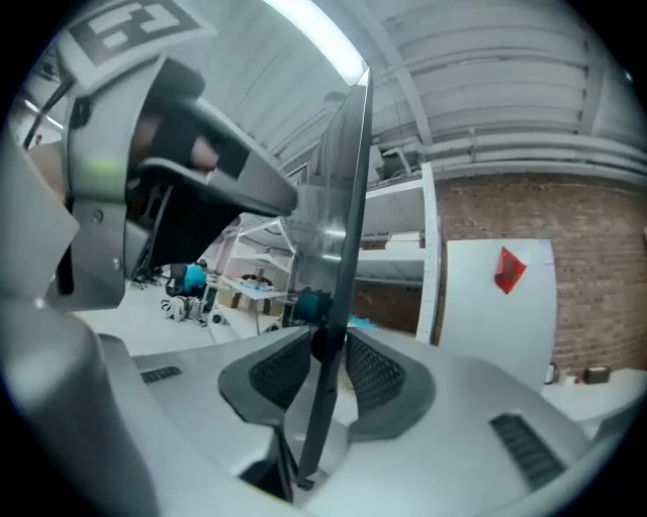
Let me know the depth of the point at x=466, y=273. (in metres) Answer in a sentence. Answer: The camera sees the point at x=466, y=273 at a depth of 0.525 m.
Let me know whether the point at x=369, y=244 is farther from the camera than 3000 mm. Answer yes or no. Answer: no
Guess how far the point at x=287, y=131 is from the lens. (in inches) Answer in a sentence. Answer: The z-distance from the camera to the point at x=287, y=131 is 59.4 in.
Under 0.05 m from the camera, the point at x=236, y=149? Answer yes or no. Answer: no
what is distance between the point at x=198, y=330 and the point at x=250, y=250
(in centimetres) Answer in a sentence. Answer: The point at x=250, y=250 lies at a distance from the point at x=198, y=330 of about 157.2 cm.
